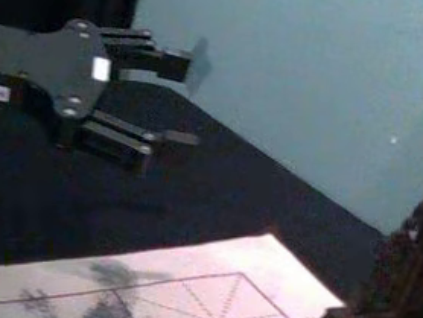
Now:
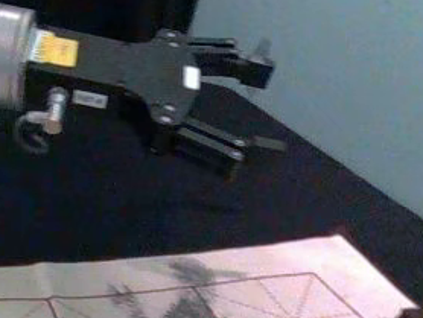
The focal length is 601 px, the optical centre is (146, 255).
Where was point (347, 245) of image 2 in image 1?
[278, 244]
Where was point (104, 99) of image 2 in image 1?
[6, 92]
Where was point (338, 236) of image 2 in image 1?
[269, 235]
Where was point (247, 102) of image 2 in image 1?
[186, 101]
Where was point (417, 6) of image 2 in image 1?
[347, 2]
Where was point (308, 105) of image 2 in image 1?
[245, 104]
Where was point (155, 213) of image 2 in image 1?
[80, 214]
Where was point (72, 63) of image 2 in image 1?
out of view
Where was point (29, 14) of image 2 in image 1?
out of view
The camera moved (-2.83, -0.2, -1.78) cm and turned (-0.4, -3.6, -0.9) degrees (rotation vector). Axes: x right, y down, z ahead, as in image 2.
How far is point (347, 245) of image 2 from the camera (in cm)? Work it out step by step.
Same point in image 1: (278, 244)
Lens distortion: small
With the camera's turn undone = (278, 244) rotated by (0.4, 3.6, 0.9) degrees = (318, 242)
Disparity in x = 318 − 347 = -29 px
Pixels from centre = 318 − 146 = 172 px
Depth = (focal length × move right − pixels from centre × move ahead) / disparity = (601 × (-2.83) − 172 × (-1.78)) / (-29) = (-1700.83 − (-306.16)) / (-29) = -1394.67 / (-29) = 48.1 cm
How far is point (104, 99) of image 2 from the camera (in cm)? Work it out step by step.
Same point in image 1: (6, 92)
Lens distortion: small
With the camera's turn undone = (6, 92) rotated by (0.4, 3.6, 0.9) degrees = (48, 88)
Disparity in x = 48 − 104 = -56 px
Pixels from centre = 48 − 146 = -98 px
Depth = (focal length × move right − pixels from centre × move ahead) / disparity = (601 × (-2.83) − (-98) × (-1.78)) / (-56) = (-1700.83 − 174.44) / (-56) = -1875.27 / (-56) = 33.5 cm
